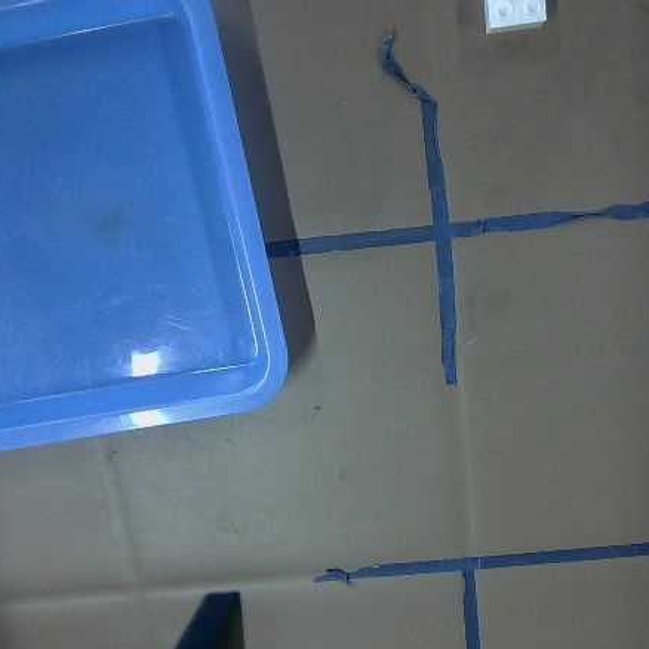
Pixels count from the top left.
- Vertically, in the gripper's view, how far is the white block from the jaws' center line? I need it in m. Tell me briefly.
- I'd say 0.223 metres up.
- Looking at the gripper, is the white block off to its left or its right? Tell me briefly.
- My answer: right.
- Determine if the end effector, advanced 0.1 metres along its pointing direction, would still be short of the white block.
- Yes.
